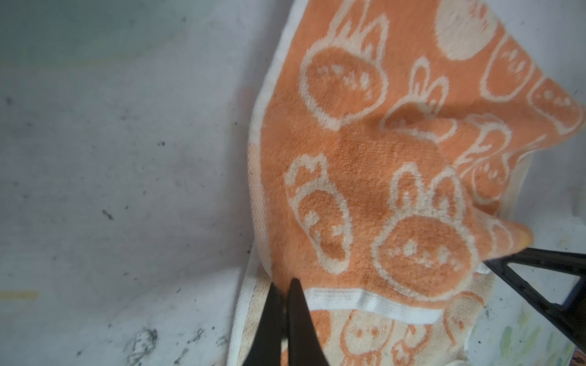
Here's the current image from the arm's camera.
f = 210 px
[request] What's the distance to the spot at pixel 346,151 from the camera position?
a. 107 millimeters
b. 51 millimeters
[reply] a
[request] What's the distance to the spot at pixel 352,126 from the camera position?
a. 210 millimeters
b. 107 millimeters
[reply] b
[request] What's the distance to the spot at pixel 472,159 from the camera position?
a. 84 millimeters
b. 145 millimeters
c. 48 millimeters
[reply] b
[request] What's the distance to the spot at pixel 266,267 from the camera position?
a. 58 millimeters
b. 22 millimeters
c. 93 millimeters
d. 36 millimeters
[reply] c
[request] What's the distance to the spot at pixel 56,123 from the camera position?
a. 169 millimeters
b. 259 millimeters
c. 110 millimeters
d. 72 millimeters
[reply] d
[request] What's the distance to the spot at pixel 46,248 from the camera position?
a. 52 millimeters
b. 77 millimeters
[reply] b
